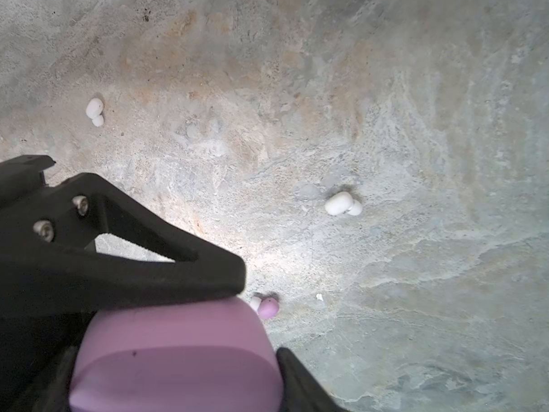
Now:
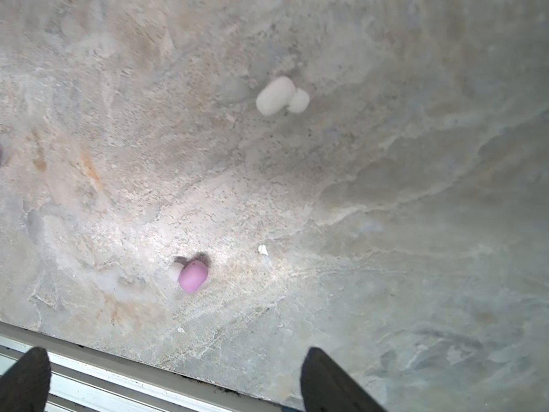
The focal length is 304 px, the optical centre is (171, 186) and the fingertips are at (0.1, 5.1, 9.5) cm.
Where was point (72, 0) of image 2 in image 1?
[197, 116]
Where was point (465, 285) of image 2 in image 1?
[463, 340]
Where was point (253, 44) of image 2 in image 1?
[325, 165]
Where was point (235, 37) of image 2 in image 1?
[313, 158]
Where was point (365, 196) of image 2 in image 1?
[396, 273]
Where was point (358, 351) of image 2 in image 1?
[382, 372]
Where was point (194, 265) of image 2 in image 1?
[270, 301]
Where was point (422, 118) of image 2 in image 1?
[441, 229]
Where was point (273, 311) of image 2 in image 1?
[323, 337]
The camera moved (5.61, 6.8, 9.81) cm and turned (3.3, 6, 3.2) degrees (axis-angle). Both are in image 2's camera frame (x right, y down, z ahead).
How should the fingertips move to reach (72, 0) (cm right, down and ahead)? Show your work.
Match in image 1: (197, 116)
Lens distortion: small
Without the rotation = (197, 116) rotated by (-3.3, -6, -3.2) degrees = (162, 134)
Disparity in y = 134 - 0 = 134 px
Pixels from centre = 134 - 186 = -52 px
Depth = (focal length · move down - pixels from centre · move ahead) / disparity = (304 · 6.8 - (-52) · 9.81) / 134 = (2067.2 - (-510.12)) / 134 = 2577.32 / 134 = 19.2 cm
Right of the camera ≈ -6.3 cm
Down from the camera ≈ -10.9 cm
Offset = (right, down, depth) - fingertips = (-6.3, -10.9, 19.2) - (0.1, 5.1, 9.5) = (-6.4, -16.0, 9.7) cm
Between the fingers? no
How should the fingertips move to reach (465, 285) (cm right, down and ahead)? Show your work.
Match in image 1: (463, 340)
Lens distortion: small, but non-square pixels can throw off triangulation
Estimated depth ≈ 16.7 cm
Right of the camera ≈ 16.2 cm
Down from the camera ≈ 5.0 cm
Offset = (right, down, depth) - fingertips = (16.2, 5.0, 16.7) - (0.1, 5.1, 9.5) = (16.1, -0.1, 7.2) cm
Between the fingers? no
